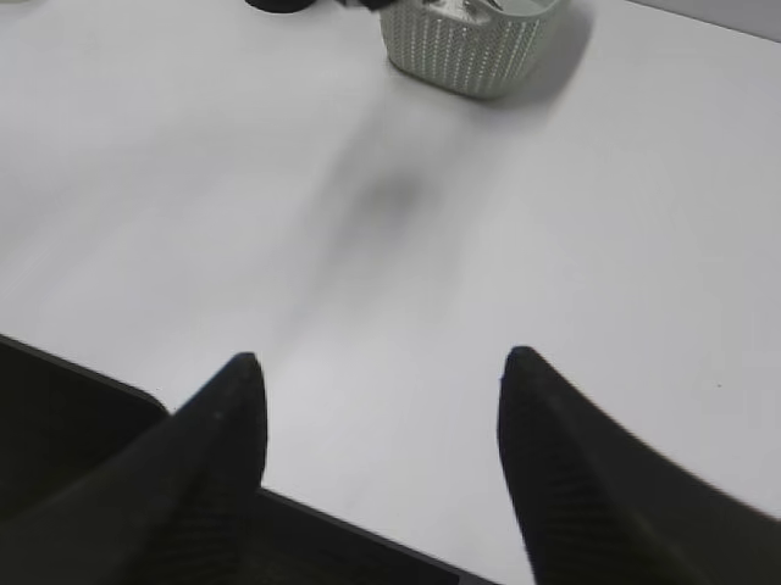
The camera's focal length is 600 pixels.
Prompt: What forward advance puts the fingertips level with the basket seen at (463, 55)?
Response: 0.401 m

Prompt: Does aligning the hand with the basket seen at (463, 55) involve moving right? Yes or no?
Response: Yes

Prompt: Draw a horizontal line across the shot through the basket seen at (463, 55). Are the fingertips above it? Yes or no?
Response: No

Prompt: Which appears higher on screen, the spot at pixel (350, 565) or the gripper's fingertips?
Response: The gripper's fingertips

